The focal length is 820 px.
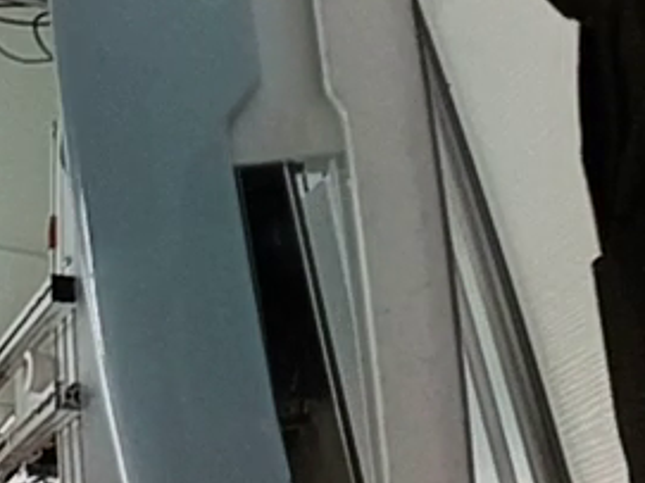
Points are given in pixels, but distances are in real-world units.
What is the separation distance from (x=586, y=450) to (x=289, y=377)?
280 mm

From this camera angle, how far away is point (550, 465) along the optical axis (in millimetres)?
338

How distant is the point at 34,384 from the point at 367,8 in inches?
35.70

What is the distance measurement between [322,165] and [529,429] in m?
0.296

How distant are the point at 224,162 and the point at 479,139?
1.124 feet

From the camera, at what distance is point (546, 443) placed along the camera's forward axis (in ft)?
1.122

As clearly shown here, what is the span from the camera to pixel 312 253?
8.1cm

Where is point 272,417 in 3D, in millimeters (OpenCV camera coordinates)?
(-5, 17, 80)

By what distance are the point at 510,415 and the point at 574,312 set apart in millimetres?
54

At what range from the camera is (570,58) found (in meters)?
0.363

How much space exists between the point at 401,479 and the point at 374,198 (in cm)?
2.8

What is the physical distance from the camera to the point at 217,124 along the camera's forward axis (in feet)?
0.254

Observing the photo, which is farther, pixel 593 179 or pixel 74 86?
pixel 593 179

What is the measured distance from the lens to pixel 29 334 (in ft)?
2.976

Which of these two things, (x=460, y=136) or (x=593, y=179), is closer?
(x=593, y=179)

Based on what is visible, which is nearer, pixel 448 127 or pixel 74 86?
pixel 74 86

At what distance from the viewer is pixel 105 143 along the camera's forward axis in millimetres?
77

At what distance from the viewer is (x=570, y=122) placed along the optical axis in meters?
0.359

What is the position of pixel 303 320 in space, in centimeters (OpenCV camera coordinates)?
(-0.2, 0.8, 8.1)

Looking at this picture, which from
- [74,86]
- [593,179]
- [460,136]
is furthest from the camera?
[460,136]

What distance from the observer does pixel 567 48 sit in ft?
1.192

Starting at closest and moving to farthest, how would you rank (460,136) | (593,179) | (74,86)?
(74,86) → (593,179) → (460,136)

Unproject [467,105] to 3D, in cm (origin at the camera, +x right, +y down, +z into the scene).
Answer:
(7.5, -7.0, 41.7)
